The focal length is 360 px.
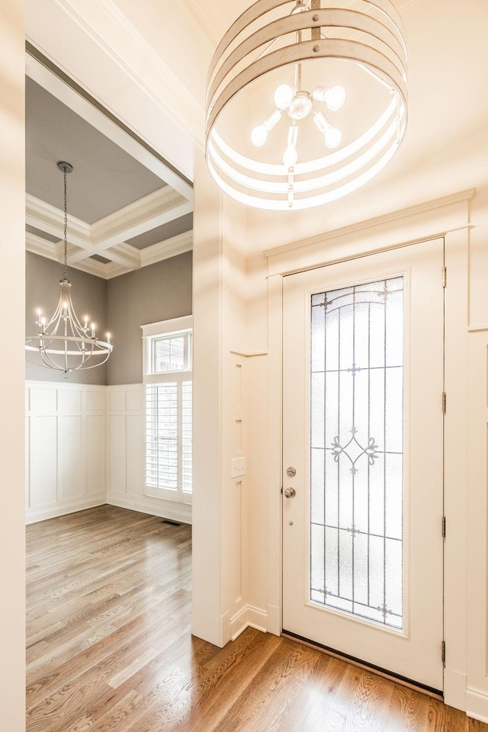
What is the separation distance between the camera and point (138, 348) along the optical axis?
5246 mm

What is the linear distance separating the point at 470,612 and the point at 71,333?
5.18 metres

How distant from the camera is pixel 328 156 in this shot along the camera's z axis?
4.76 feet

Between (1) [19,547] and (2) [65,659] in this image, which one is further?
(2) [65,659]

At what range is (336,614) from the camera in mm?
2113

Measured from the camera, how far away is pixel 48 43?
5.17 ft

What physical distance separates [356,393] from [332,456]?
41cm

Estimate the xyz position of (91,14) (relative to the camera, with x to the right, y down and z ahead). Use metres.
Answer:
(-0.64, -1.48, 1.54)

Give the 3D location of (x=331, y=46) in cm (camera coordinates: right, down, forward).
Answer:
(20, -74, 84)

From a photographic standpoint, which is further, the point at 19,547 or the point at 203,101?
the point at 203,101

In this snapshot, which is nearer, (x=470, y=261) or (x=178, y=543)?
(x=470, y=261)

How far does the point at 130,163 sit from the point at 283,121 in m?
1.63

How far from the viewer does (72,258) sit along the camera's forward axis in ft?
16.6

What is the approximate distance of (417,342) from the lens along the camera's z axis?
1.92m

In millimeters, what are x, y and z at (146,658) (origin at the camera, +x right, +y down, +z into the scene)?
(-574, 1712, 2137)

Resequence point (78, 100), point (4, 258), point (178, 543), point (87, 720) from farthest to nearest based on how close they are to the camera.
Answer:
point (178, 543)
point (78, 100)
point (87, 720)
point (4, 258)

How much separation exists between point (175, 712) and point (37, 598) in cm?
168

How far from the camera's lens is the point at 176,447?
466 cm

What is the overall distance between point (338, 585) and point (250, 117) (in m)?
3.16

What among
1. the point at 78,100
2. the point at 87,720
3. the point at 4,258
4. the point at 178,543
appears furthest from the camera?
the point at 178,543

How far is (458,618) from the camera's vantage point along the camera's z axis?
5.74 feet

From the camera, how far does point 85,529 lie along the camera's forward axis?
4359mm

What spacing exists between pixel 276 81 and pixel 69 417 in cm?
458
